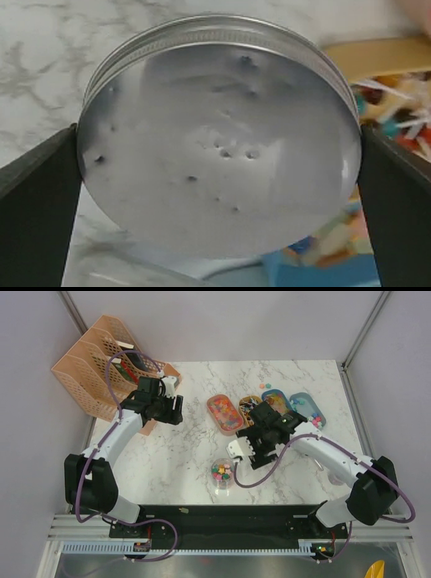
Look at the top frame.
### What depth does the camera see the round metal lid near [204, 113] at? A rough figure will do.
14 cm

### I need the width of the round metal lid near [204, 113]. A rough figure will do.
8 cm

